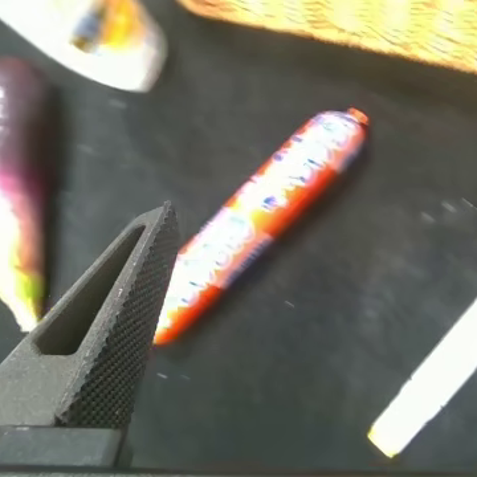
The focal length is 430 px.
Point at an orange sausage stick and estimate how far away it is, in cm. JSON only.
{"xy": [294, 176], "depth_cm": 22.8}
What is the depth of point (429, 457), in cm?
21.5
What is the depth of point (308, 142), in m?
0.229
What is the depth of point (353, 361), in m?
0.230
